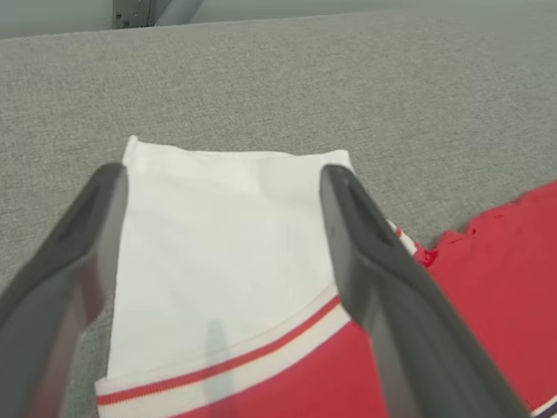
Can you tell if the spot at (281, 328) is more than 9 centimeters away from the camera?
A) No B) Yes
B)
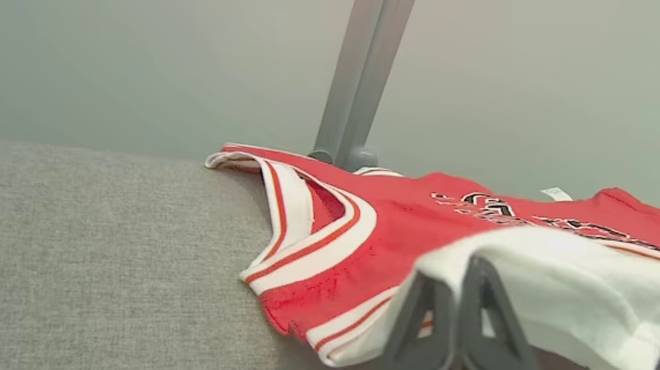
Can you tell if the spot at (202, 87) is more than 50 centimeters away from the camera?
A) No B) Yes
B)
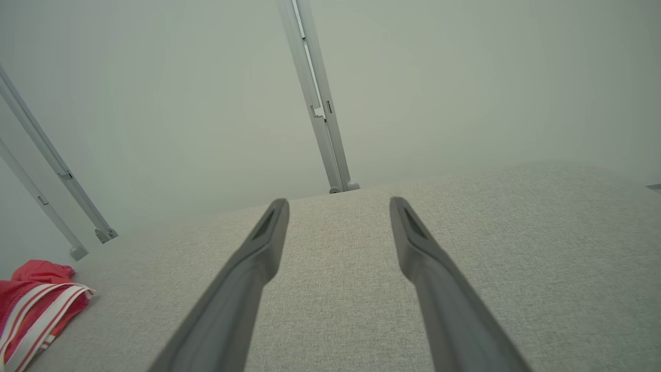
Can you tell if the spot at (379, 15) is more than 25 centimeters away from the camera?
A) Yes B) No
A)
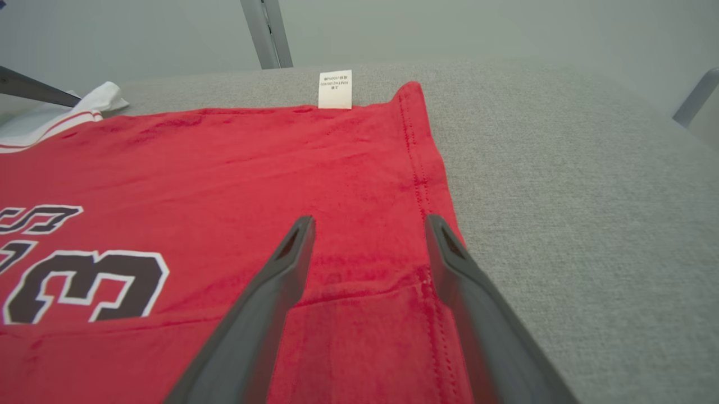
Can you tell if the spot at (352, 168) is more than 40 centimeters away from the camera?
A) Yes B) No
B)
